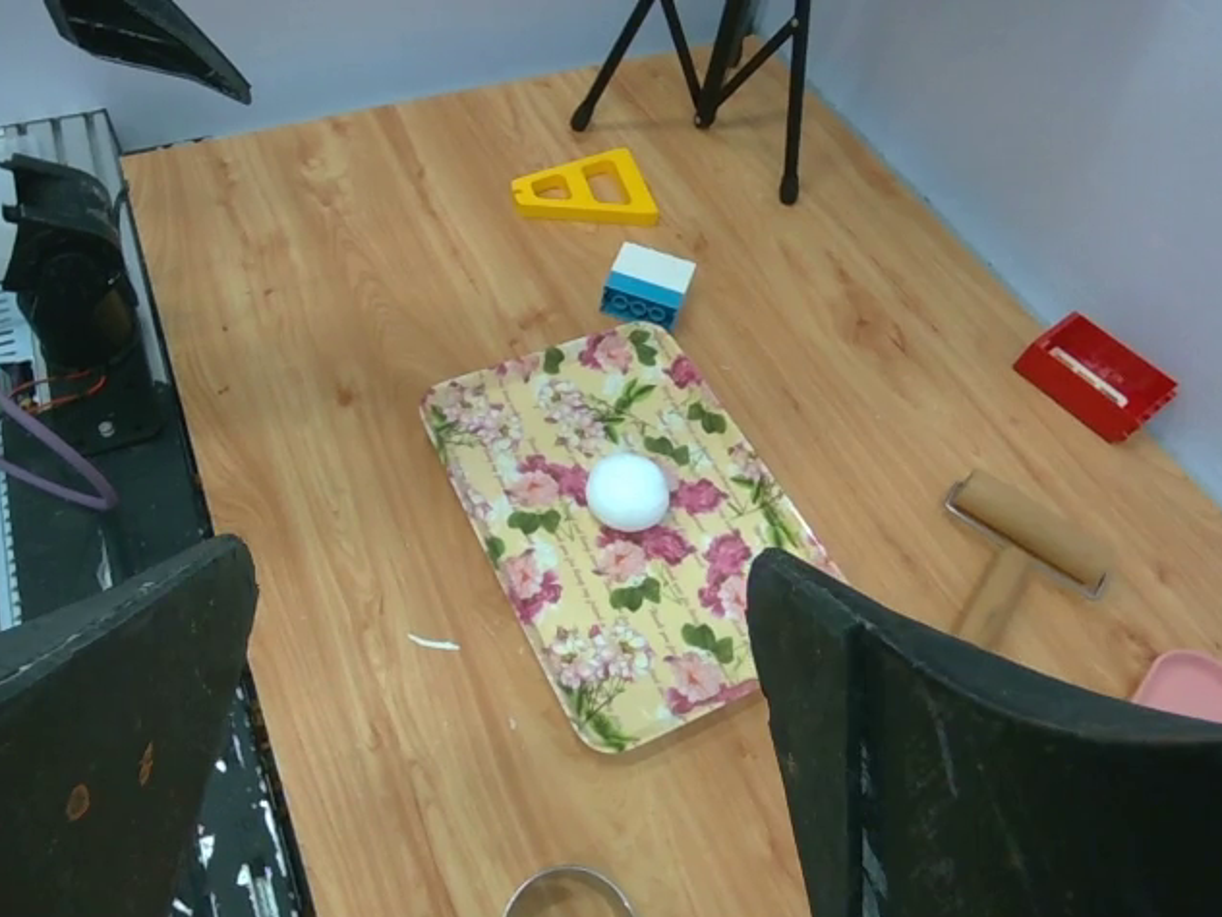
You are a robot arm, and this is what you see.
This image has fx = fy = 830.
Rotate this image 180 degrees: would the roller @ 1043,542 then appear higher than the yellow triangle @ 565,178? -> Yes.
In which direction, rightward or leftward from the camera, would a sideways sweep of the roller @ 1043,542 bring it into contact with the white dough @ 627,492? -> Leftward.
Is pulling the roller @ 1043,542 to the left in the photo a way to move it away from the yellow triangle @ 565,178? -> No.
Is it a mistake to try to cover the flowered tray @ 627,598 with a cloth cut exactly to the outline of the white-and-blue block @ 650,275? -> Yes.
